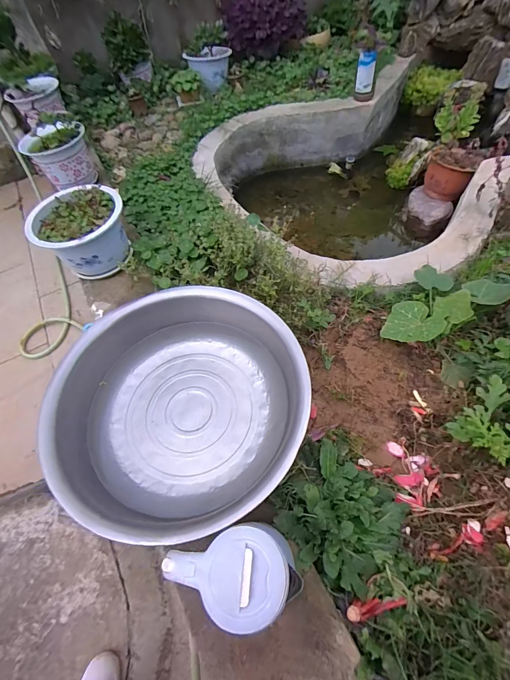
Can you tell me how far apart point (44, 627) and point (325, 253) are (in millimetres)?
1598

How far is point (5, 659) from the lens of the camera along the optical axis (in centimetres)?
76.4

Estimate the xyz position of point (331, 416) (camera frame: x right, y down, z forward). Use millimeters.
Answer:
(201, 199, 842)

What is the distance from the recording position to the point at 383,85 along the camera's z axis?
5.590 ft

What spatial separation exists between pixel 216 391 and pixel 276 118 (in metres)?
1.550

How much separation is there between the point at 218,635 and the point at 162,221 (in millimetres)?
1162

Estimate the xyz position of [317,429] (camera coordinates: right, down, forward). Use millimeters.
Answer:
(161, 229, 825)

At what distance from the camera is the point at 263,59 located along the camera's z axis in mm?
1879

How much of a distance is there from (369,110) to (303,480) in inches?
71.24

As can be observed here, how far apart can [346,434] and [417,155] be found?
152.3cm

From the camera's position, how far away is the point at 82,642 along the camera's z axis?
79.0 centimetres

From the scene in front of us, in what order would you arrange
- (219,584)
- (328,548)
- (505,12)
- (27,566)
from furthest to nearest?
1. (505,12)
2. (27,566)
3. (328,548)
4. (219,584)

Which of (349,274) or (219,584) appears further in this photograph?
(349,274)

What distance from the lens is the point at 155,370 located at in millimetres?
831

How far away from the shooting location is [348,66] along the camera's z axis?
6.063 feet

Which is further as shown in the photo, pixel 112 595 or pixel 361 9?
pixel 361 9

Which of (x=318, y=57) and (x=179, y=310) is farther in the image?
(x=318, y=57)

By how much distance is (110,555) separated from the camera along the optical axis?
891mm

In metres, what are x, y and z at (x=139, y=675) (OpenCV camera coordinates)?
(-0.273, 0.792, 0.760)

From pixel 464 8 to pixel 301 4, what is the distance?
0.894 meters

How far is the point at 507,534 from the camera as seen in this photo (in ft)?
2.161

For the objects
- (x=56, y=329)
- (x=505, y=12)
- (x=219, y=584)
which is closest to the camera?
(x=219, y=584)

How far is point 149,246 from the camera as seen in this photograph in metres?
1.015
